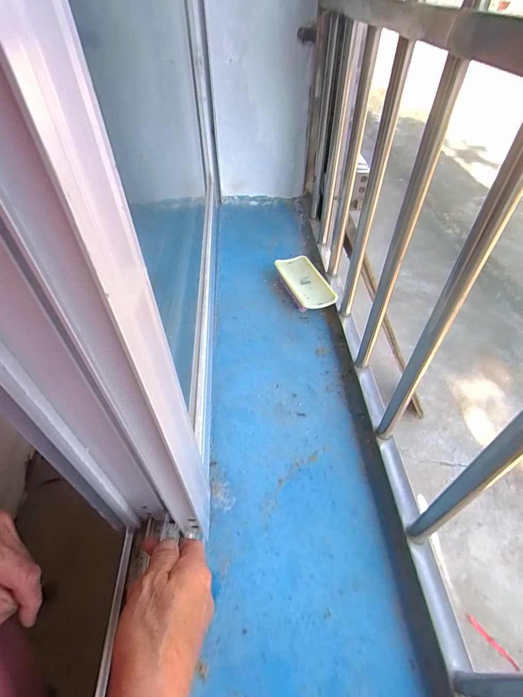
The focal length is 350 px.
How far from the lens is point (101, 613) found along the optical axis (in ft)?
3.630

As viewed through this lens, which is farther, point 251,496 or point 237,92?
point 237,92

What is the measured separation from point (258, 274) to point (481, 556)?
126.6cm

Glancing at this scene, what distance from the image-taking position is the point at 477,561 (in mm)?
1190

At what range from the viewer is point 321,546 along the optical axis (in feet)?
1.134

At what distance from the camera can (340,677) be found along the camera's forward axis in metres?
0.281

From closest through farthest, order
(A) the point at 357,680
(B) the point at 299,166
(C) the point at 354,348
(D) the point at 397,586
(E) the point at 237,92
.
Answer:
(A) the point at 357,680 < (D) the point at 397,586 < (C) the point at 354,348 < (E) the point at 237,92 < (B) the point at 299,166

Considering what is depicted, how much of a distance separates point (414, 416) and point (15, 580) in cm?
153.2

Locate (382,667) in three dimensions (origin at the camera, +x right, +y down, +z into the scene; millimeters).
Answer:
(99, 261, 286)

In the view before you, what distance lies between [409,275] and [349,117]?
187.9 cm

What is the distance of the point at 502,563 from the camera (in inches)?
46.35

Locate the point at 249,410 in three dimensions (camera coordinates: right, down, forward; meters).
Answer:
(-0.015, 0.079, 0.449)

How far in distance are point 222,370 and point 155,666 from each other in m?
0.334

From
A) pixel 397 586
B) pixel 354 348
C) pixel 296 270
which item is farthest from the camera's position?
pixel 296 270

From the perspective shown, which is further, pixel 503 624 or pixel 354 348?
pixel 503 624

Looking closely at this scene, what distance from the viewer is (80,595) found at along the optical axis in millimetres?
1119

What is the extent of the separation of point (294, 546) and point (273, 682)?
10.0 centimetres

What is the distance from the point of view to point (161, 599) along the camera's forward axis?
22.4 centimetres

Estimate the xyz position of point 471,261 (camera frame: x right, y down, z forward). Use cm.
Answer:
(14.1, -5.9, 23.6)

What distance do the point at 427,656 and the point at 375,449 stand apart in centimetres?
18.5

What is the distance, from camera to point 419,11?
269mm

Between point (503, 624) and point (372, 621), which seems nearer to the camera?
point (372, 621)

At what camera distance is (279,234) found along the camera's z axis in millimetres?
767
